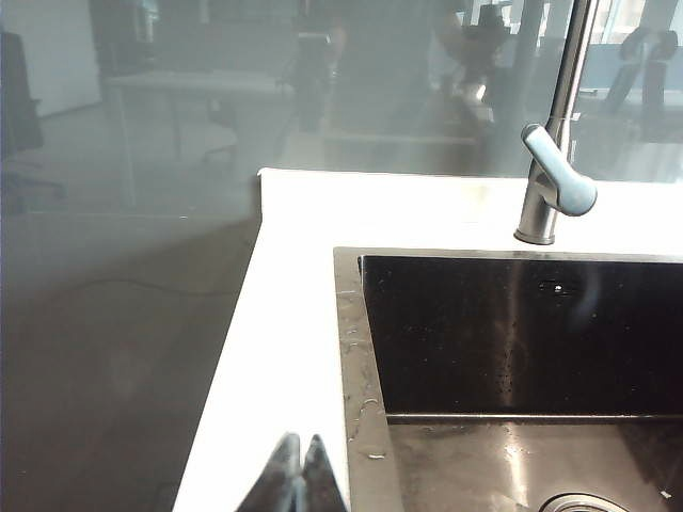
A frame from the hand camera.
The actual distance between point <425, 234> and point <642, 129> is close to 32.3 centimetres.
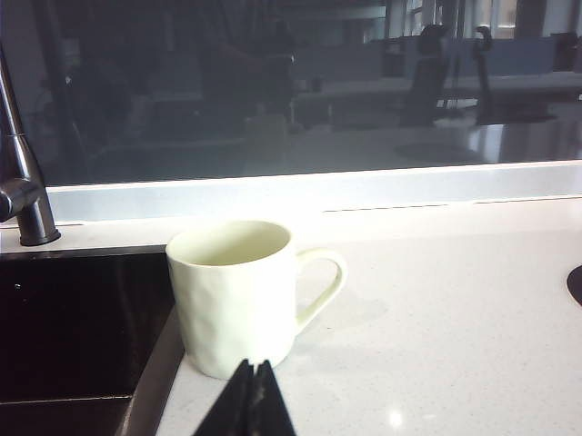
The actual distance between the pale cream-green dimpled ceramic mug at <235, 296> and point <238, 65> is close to 41.1 centimetres.
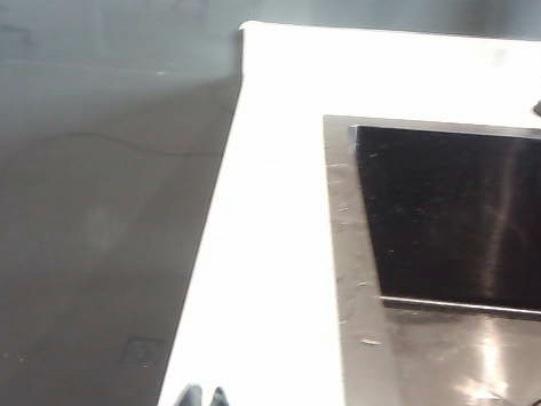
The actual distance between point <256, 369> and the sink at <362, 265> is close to 9.3 centimetres.
